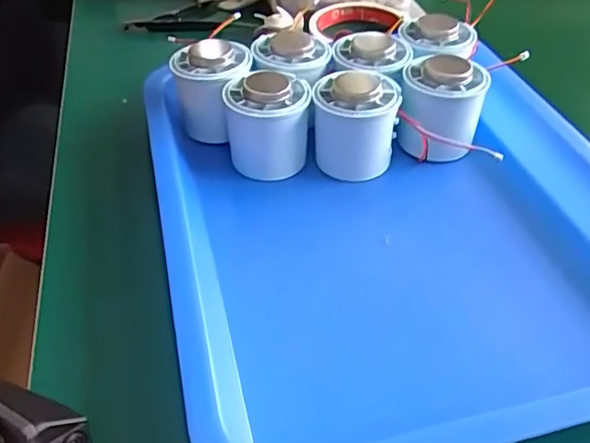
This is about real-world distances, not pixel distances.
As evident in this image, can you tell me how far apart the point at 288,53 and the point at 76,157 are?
22.0cm

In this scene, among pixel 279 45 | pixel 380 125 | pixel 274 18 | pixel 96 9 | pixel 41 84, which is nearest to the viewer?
pixel 380 125

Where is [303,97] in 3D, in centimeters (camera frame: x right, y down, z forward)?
(0.5, -7.6, 35.5)

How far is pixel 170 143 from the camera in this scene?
1.221 feet

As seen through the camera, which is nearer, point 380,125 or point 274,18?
point 380,125

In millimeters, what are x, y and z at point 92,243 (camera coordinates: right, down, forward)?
(-170, 19, 490)

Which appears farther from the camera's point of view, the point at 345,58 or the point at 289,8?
the point at 289,8

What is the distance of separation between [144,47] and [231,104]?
218mm

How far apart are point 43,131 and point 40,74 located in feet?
0.25

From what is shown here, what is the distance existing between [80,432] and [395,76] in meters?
0.28

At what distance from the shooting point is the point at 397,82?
1.263ft

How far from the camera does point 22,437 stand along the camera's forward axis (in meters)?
0.22

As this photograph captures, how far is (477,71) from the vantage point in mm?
377

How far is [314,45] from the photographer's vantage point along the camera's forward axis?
39.9 cm

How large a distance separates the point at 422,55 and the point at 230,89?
0.13 metres

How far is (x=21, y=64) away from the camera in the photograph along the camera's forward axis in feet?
2.40

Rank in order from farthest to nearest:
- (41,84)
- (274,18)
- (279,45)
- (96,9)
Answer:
(41,84), (96,9), (274,18), (279,45)

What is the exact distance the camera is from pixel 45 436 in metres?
0.22

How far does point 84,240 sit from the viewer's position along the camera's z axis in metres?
0.49

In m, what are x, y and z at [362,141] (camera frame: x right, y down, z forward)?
(0.042, -0.049, 0.358)

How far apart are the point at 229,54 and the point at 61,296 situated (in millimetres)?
273

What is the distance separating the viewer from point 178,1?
0.57 metres
